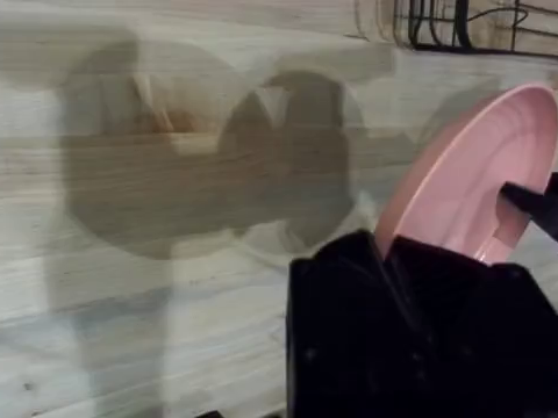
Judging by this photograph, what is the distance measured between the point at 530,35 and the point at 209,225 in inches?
20.08

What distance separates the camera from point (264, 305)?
44.8 centimetres

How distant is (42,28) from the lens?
0.977 ft

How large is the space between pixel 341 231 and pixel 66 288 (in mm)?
280

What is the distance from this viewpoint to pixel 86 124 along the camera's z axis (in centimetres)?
32.5

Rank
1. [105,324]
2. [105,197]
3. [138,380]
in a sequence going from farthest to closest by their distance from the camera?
[138,380]
[105,324]
[105,197]

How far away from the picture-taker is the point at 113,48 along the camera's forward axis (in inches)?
12.71

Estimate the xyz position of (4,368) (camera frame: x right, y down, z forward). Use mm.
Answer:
(-216, 126, 331)

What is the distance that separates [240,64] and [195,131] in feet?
0.236

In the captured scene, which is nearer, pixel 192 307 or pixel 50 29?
pixel 50 29

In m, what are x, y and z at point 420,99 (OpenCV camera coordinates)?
(0.165, -0.129, 0.497)

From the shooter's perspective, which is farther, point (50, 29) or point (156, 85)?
point (156, 85)

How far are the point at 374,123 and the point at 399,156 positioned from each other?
0.185ft

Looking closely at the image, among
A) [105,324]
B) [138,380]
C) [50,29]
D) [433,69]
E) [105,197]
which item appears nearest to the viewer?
[50,29]

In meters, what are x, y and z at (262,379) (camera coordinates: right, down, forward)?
(-0.019, 0.189, 0.467)

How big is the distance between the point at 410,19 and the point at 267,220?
0.886ft

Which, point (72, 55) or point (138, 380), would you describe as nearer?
point (72, 55)

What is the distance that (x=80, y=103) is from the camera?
1.047 ft

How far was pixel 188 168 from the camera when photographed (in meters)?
0.373

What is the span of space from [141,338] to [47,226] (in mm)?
131

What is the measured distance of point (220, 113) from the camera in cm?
37.7

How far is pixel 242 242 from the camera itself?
0.416m

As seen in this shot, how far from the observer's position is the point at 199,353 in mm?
419
